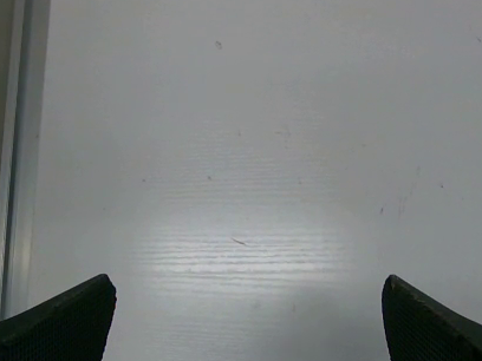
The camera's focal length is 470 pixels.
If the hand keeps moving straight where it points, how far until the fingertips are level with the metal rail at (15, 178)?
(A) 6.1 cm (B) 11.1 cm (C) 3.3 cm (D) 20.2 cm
(D) 20.2 cm
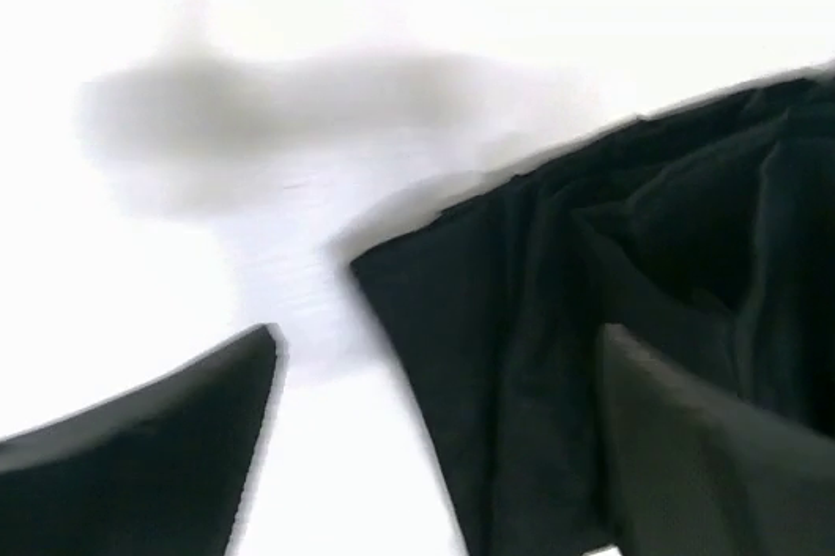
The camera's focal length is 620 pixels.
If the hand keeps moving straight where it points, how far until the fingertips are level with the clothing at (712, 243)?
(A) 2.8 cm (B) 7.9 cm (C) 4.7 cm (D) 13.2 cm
(B) 7.9 cm
